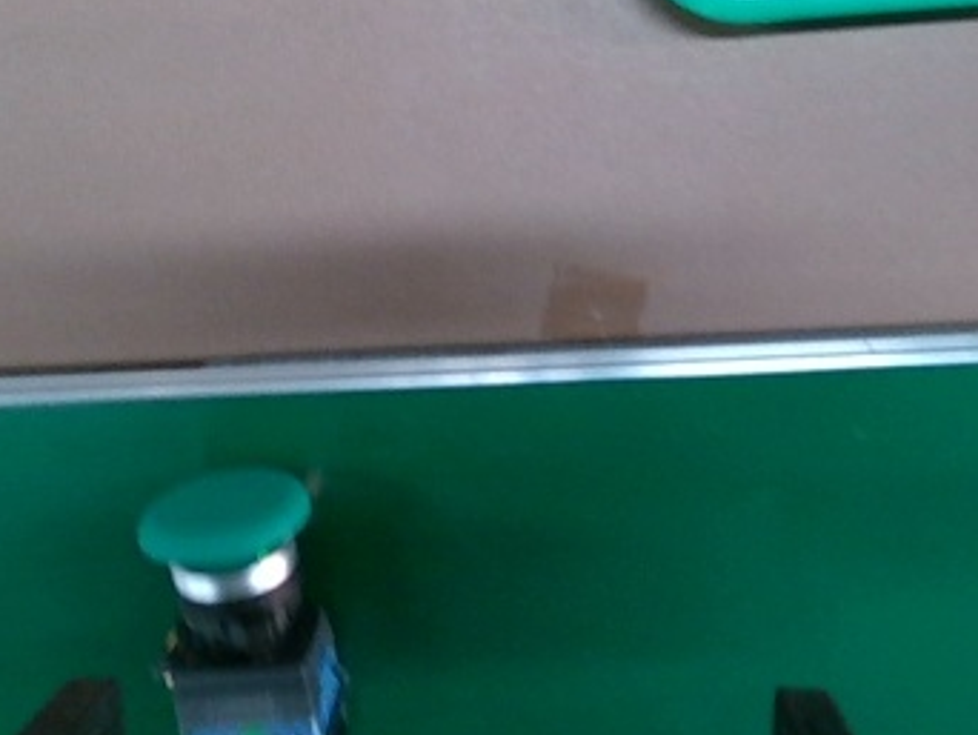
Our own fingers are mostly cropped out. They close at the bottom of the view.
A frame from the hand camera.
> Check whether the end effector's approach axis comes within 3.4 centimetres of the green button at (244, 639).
no
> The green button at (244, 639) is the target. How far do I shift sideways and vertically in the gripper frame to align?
It's 0.052 metres to the left and 0.022 metres down.
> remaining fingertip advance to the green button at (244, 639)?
0.080 metres more.
